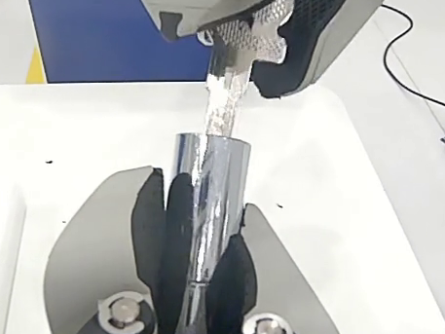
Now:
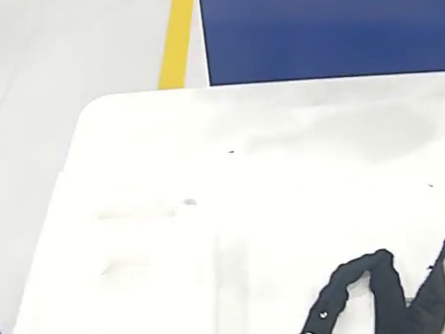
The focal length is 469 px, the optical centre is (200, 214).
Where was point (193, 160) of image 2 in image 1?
out of view
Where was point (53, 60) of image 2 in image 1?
out of view
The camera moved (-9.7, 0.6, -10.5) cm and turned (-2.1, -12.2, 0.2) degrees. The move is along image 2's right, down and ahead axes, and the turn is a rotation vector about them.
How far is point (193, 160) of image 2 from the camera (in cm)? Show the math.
Match in image 1: out of view, so can't triangulate
Depth ~ 63.7 cm
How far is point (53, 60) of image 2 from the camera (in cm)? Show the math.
Match in image 1: out of view, so can't triangulate
Depth ~ 189.4 cm
